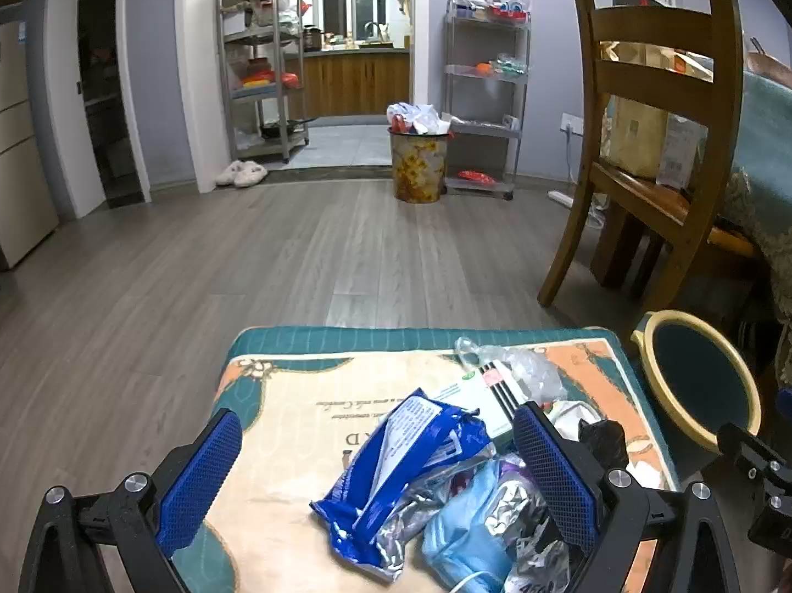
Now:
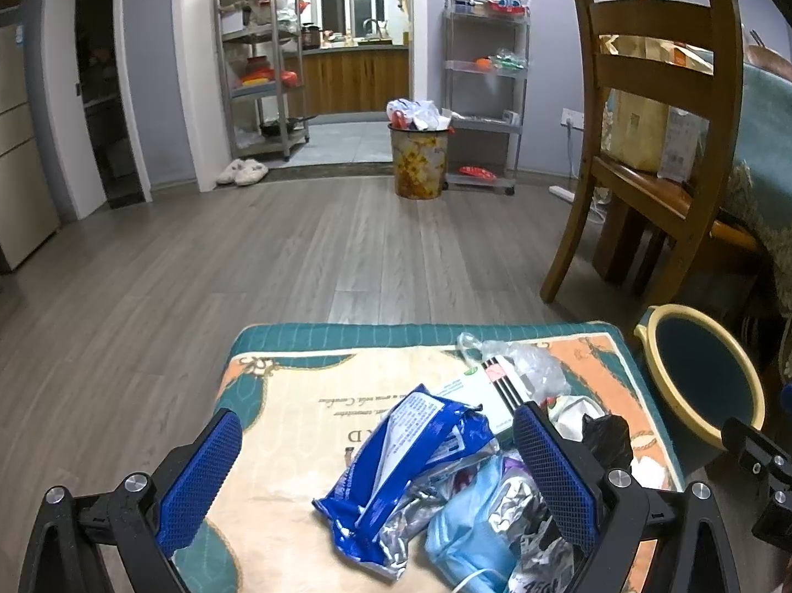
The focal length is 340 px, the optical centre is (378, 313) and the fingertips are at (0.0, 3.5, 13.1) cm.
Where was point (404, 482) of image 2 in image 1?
[401, 485]
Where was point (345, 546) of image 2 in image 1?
[342, 548]
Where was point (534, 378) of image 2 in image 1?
[530, 383]
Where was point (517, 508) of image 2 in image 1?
[513, 511]
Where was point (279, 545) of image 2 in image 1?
[278, 546]
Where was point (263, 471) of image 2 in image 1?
[261, 472]
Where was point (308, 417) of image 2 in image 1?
[306, 419]
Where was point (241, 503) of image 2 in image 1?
[240, 504]
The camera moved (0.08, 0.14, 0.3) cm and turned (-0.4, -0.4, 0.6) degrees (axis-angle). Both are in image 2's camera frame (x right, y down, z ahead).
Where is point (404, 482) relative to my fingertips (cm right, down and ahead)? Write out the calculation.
In image 1: (401, 485)
Lens distortion: too large to triangulate
Depth by eye ≈ 21.1 cm
Right of the camera ≈ 1.7 cm
Down from the camera ≈ 11.5 cm
From the fingertips = (right, down, depth) - fingertips = (1.7, 11.5, 21.1) - (0.0, 3.5, 13.1) = (1.7, 8.0, 8.0) cm
Between the fingers? no
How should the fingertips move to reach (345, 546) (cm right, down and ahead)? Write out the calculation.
In image 1: (342, 548)
Lens distortion: too large to triangulate
Depth by eye ≈ 20.2 cm
Right of the camera ≈ -2.4 cm
Down from the camera ≈ 16.9 cm
From the fingertips = (right, down, depth) - fingertips = (-2.4, 16.9, 20.2) - (0.0, 3.5, 13.1) = (-2.4, 13.4, 7.1) cm
Between the fingers? no
